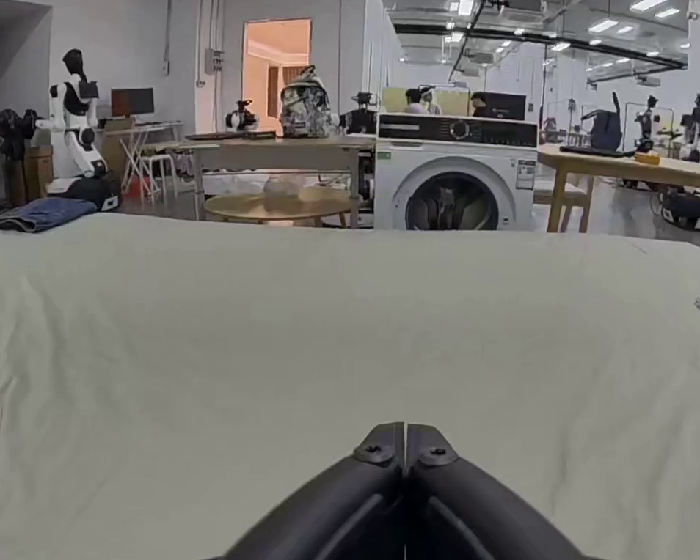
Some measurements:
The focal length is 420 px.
* **farther target (the surface at (367, 194), the surface at (320, 45)):** The surface at (320, 45)
* **farther target (the surface at (137, 125), the surface at (654, 254)):** The surface at (137, 125)
* **farther target (the surface at (79, 181), the surface at (44, 212)):** The surface at (79, 181)
* **depth reading for the surface at (113, 209):** 3.6 m
* **the surface at (44, 212) → the surface at (113, 209) length:** 3.0 m
* **line length the surface at (320, 45) to the surface at (654, 254):** 6.2 m
